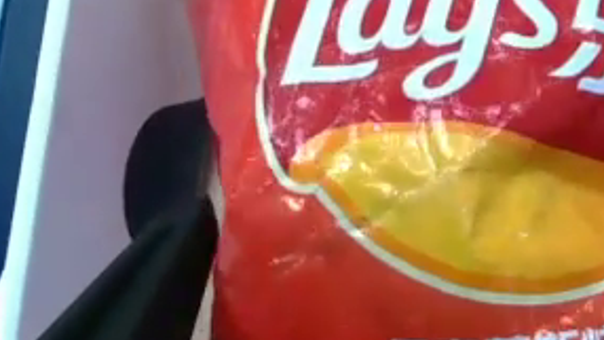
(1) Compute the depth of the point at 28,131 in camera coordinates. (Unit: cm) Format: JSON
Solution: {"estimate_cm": 13.3}
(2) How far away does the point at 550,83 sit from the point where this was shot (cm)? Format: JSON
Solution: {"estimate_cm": 8.7}
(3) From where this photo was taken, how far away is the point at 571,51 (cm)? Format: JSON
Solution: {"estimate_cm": 8.7}
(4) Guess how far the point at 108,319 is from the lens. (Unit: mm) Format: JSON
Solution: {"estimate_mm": 95}
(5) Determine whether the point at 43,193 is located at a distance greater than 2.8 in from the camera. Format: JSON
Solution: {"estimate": true}
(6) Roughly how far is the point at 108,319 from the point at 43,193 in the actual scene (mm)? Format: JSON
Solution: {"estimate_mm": 43}
